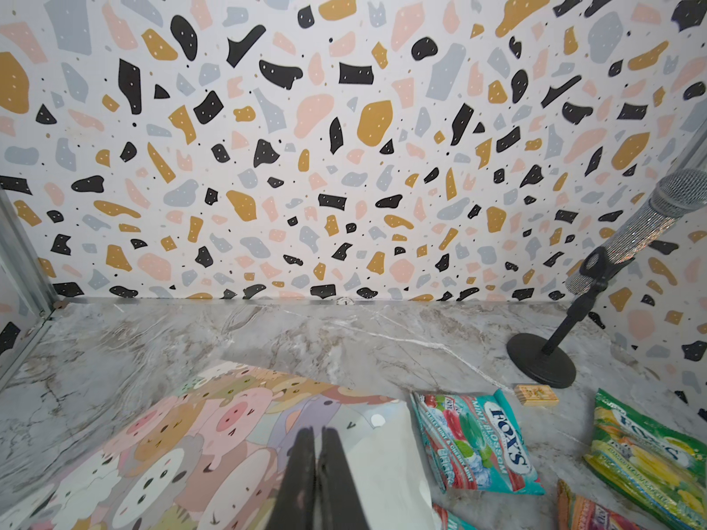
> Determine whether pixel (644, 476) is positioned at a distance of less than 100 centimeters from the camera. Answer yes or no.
yes
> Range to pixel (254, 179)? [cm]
49.1 centimeters
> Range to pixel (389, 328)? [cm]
59.9 centimeters
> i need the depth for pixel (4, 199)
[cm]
40.3 centimeters
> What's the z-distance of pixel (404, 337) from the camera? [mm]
586 millimeters
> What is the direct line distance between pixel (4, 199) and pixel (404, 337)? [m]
0.694 meters
